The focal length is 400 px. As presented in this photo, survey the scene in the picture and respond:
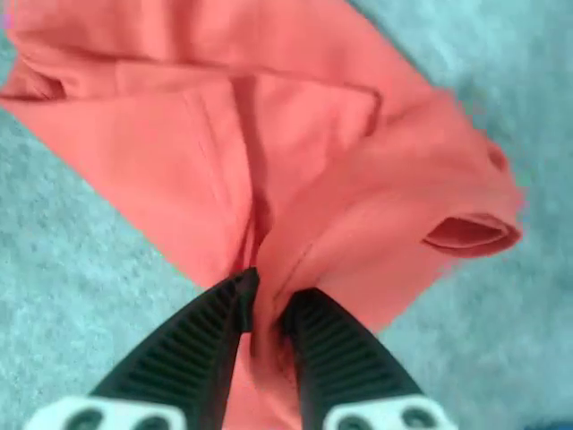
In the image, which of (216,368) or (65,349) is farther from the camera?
(65,349)

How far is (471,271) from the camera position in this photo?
20.7 centimetres

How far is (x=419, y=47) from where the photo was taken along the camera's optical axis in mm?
167

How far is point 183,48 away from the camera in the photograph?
0.155m

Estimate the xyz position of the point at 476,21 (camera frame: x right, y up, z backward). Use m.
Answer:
(0.074, 0.079, -0.164)

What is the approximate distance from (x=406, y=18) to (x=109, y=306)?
0.642 ft

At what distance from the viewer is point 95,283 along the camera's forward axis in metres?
0.206

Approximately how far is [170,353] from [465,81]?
15.6 centimetres

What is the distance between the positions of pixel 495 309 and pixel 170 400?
0.189m

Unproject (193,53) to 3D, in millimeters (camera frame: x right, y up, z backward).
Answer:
(-39, 63, -157)

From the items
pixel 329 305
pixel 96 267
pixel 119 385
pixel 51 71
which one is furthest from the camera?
pixel 96 267

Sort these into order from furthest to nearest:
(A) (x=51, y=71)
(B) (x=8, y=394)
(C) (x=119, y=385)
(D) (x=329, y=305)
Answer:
(B) (x=8, y=394)
(A) (x=51, y=71)
(D) (x=329, y=305)
(C) (x=119, y=385)

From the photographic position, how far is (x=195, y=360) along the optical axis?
90 millimetres

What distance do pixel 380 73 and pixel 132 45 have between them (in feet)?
0.311

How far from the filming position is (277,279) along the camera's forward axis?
0.121 metres

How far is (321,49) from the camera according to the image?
15.6cm

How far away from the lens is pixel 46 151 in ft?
0.593

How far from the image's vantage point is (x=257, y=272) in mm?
130

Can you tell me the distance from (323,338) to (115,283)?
0.144 meters

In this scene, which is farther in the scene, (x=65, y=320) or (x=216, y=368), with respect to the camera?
(x=65, y=320)

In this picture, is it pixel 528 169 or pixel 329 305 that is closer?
pixel 329 305

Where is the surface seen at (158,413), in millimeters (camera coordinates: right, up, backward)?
(-24, -35, -72)

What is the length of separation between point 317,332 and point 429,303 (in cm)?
12.9
